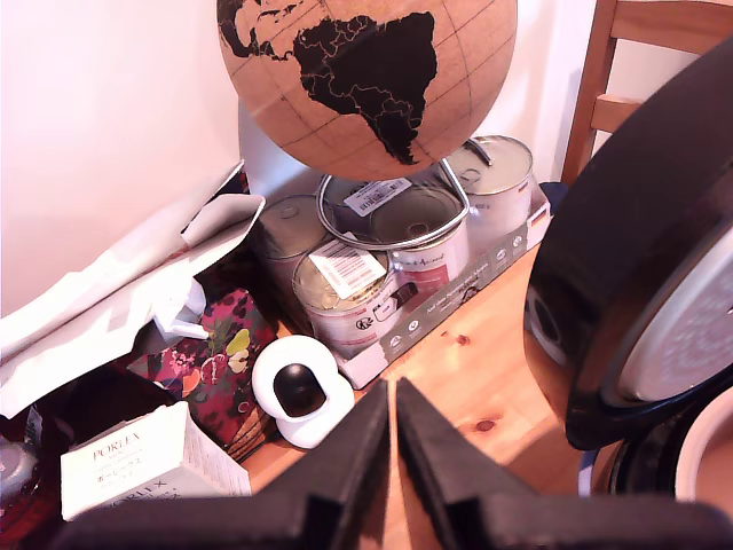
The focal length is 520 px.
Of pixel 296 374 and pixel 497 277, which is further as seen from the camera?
pixel 497 277

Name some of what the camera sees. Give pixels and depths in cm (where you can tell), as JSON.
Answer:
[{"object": "cork globe", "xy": [368, 80], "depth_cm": 35.3}, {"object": "lid", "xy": [643, 240]}]

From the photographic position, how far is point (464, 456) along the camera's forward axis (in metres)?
0.09

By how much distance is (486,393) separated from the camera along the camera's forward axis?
1.700 ft

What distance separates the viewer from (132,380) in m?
0.41

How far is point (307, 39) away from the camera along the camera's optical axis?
0.34m

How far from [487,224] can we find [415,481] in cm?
48.1

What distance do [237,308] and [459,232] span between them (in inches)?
9.07

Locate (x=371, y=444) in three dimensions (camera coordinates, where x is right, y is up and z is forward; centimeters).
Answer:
(0.0, -3.2, 9.7)

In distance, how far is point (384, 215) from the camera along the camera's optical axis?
0.54m

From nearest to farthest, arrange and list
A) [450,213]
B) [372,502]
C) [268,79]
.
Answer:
[372,502] < [268,79] < [450,213]

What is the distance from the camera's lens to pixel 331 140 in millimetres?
386

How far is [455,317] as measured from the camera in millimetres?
586

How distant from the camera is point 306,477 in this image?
85 mm

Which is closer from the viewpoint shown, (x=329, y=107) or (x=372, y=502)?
(x=372, y=502)

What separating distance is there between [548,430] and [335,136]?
1.064 feet

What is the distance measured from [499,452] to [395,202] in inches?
10.44

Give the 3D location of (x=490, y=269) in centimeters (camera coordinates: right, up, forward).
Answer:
(13.8, 0.4, 59.5)
